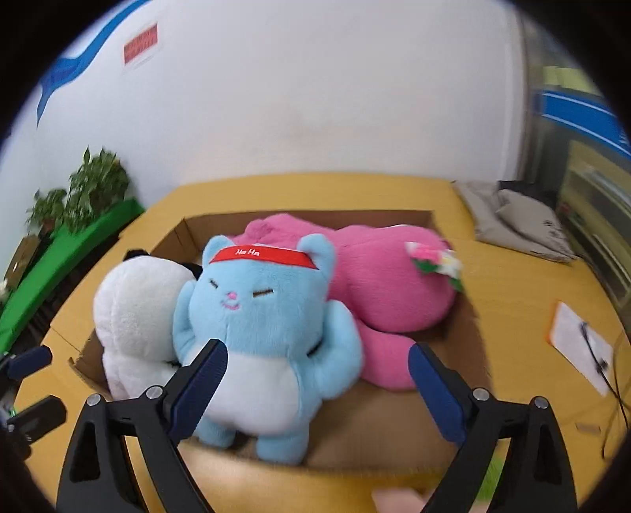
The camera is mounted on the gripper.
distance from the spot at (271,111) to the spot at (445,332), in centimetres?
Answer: 79.0 centimetres.
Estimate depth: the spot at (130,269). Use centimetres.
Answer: 19.6 centimetres.
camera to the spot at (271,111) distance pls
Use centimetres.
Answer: 65.9 centimetres.
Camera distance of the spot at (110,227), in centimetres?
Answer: 83.6 centimetres.
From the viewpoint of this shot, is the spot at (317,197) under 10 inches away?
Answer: No.
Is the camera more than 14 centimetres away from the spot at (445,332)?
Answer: Yes.
